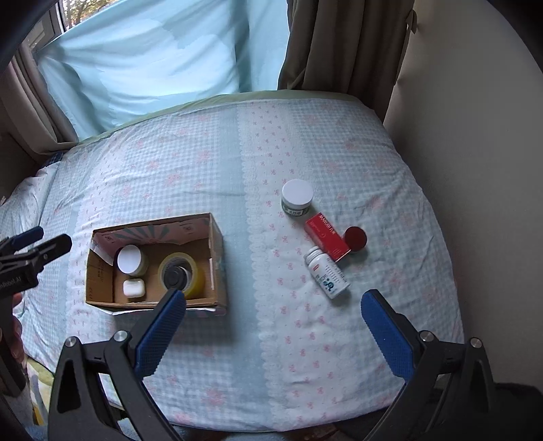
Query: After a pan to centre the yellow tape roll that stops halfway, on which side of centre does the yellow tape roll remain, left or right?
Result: Left
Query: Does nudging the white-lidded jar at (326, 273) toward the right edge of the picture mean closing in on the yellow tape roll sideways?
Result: No
